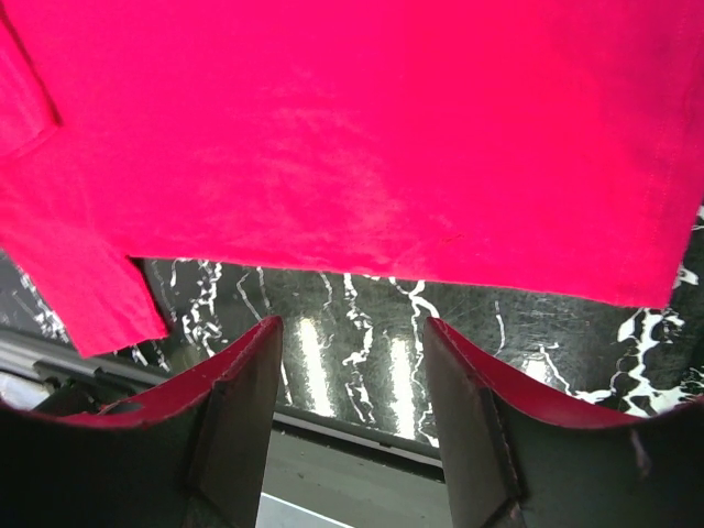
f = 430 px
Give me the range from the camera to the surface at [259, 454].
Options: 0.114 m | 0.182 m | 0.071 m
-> 0.114 m
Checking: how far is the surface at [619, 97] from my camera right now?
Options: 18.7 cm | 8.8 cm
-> 18.7 cm
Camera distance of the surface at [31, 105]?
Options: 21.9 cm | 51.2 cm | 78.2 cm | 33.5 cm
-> 33.5 cm
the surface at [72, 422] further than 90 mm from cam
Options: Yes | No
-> No
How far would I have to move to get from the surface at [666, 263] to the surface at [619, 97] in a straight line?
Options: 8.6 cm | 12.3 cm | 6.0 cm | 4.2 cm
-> 8.6 cm
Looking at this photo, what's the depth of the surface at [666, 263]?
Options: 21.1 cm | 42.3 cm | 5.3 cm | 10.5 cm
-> 21.1 cm
